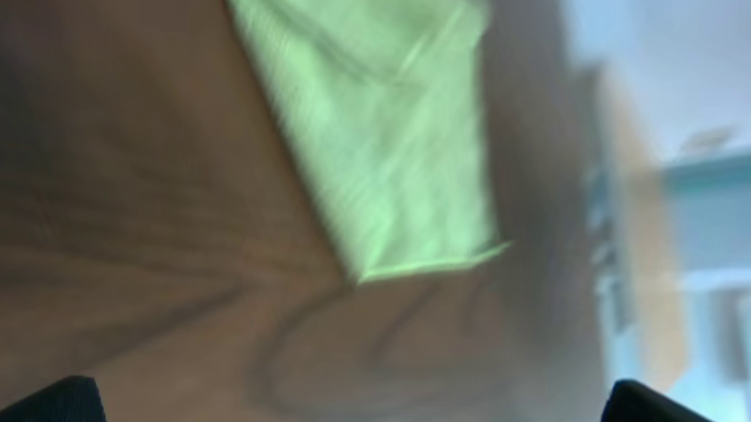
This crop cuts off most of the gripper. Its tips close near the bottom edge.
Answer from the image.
whats the distance gripper tips -> the green cloth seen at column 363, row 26
(a) 209 mm (b) 143 mm (c) 305 mm (d) 98 mm
c
